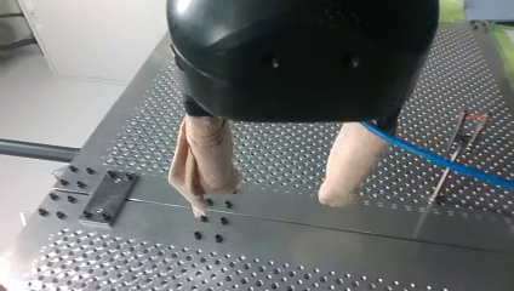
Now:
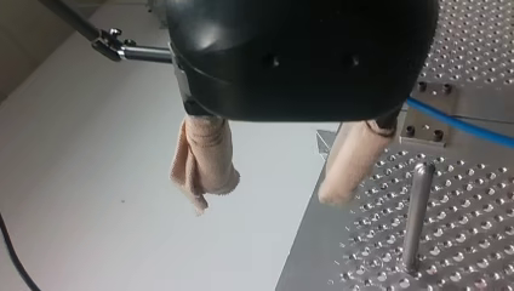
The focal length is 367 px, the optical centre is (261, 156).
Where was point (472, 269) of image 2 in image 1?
out of view
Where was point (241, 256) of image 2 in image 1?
out of view
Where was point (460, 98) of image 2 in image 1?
[137, 185]
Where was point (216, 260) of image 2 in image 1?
out of view
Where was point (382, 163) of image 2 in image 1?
[57, 242]
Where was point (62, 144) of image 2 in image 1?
out of view
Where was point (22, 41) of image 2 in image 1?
out of view
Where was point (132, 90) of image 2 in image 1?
out of view
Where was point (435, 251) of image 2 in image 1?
out of view
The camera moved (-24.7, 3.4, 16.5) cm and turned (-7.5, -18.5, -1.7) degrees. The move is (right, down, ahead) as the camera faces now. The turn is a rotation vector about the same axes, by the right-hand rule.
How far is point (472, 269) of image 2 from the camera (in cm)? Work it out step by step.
Match in image 1: out of view, so can't triangulate
Depth by eye ~ 33.3 cm
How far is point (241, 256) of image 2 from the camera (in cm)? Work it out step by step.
Match in image 1: out of view, so can't triangulate
Depth by eye ~ 110.9 cm
